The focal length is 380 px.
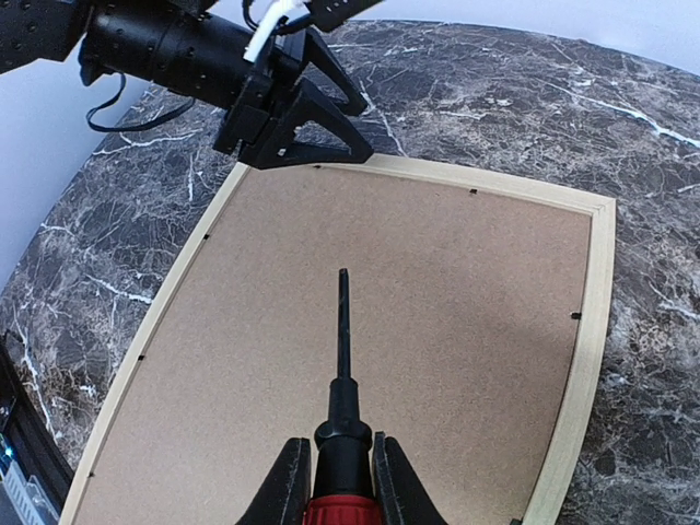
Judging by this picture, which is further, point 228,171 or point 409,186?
point 228,171

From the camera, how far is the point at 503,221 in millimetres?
251

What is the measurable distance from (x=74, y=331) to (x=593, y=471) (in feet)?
1.666

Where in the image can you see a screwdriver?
[342, 361]

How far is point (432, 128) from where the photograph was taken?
34.1cm

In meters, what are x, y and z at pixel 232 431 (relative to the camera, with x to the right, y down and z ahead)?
(-0.075, 0.117, 0.235)

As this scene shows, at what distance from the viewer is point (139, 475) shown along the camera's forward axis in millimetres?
235

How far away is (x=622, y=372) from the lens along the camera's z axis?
19.2cm

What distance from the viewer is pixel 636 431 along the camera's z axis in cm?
17.1

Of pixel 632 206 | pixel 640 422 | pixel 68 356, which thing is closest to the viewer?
pixel 640 422

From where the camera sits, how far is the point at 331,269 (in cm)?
27.4

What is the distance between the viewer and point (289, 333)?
0.852 feet

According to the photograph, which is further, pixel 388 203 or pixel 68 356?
pixel 68 356

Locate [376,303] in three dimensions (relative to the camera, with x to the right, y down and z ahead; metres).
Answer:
(0.025, 0.027, 0.252)

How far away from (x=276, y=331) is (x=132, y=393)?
0.145 metres

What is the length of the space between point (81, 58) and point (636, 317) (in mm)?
406

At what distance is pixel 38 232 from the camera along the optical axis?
510 mm

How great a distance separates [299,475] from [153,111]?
2.156 feet
